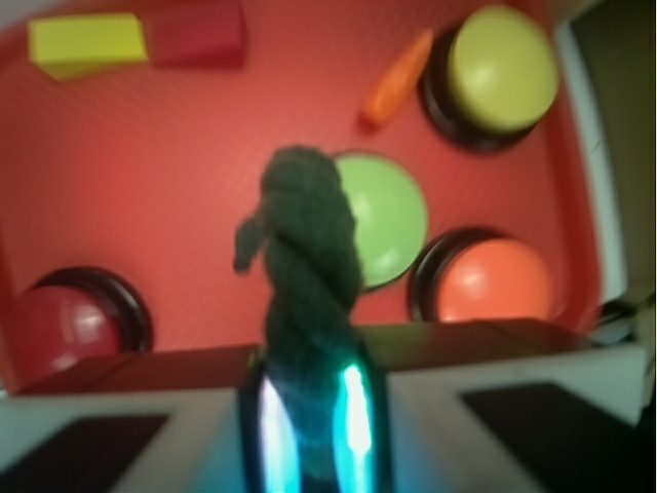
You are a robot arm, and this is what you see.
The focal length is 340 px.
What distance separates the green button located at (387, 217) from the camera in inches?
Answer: 7 inches
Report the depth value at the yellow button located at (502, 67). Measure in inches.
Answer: 7 inches
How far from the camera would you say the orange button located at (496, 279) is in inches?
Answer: 8 inches
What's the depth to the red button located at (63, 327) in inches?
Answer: 7 inches
